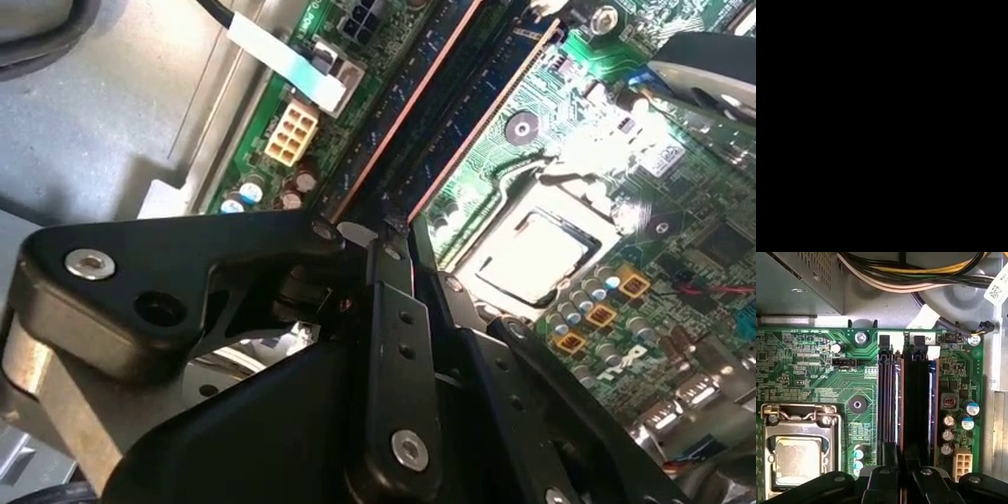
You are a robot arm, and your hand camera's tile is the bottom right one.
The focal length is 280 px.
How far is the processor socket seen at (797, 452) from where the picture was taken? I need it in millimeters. ~182 millimeters
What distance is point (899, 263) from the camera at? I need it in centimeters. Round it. ~17 centimeters
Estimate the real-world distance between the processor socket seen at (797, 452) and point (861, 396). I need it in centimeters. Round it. ~6 centimeters
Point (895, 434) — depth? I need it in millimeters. ~168 millimeters
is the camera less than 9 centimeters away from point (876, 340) no
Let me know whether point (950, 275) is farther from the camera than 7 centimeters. yes
